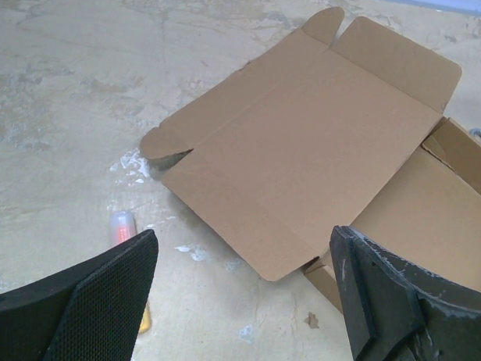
Prompt: how far forward along the gripper's axis is the translucent orange plastic highlighter relative to the finger tips
(Unit: centimetres) Digits only.
Response: 11.1

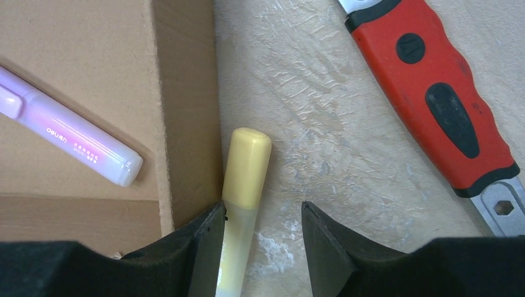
Prompt: how far forward along the gripper's axis is the red-handled wrench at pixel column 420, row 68 relative to the finger tips
(Unit: centimetres) Digits only.
Response: 3.1

